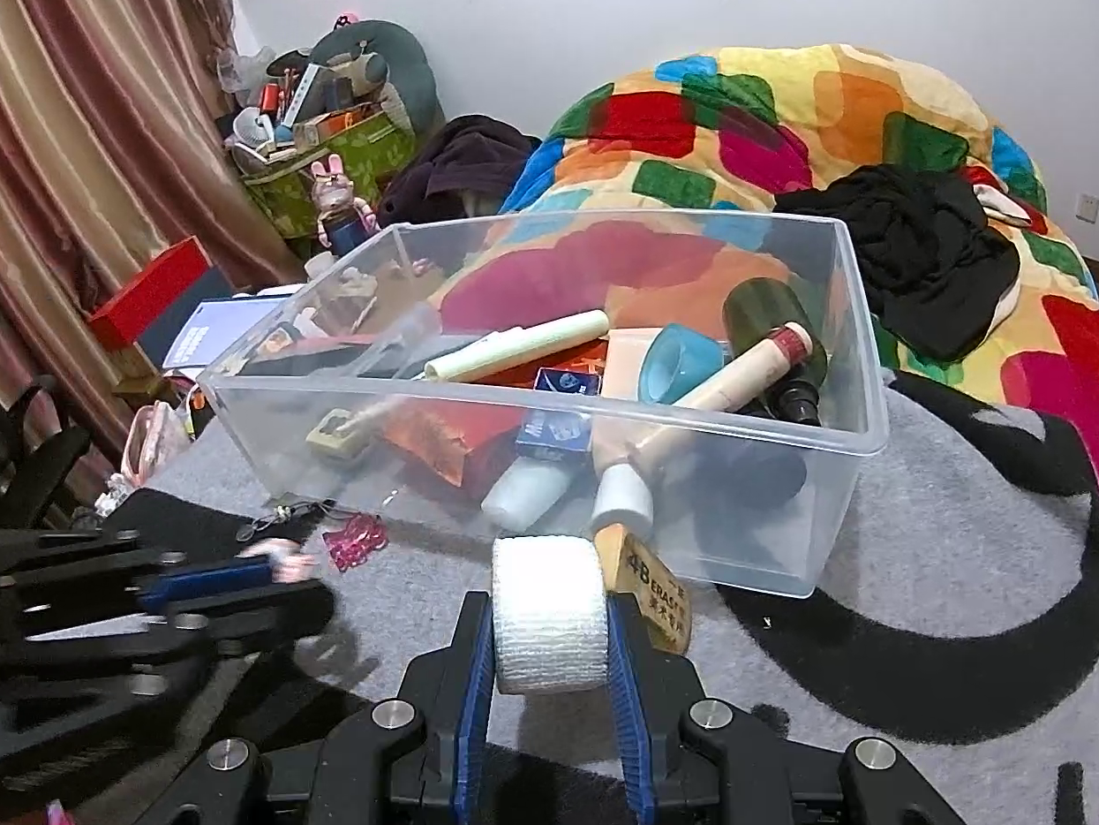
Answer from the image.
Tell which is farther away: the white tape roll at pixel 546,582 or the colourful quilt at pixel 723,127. The colourful quilt lies farther out.
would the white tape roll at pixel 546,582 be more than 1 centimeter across yep
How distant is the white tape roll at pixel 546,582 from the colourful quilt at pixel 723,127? Best guess: 75 centimeters.
